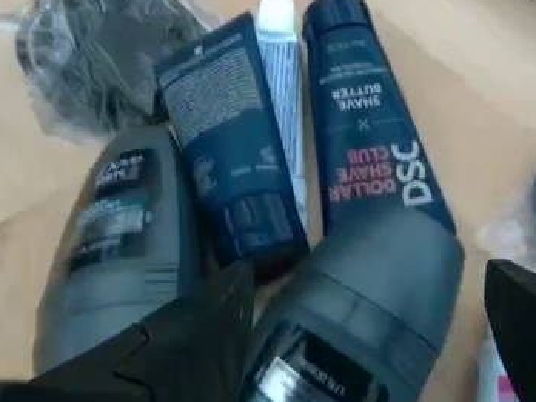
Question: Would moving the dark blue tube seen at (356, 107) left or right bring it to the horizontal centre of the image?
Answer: left

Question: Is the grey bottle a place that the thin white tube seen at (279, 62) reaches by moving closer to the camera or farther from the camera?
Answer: closer

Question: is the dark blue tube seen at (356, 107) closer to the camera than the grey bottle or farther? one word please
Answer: farther

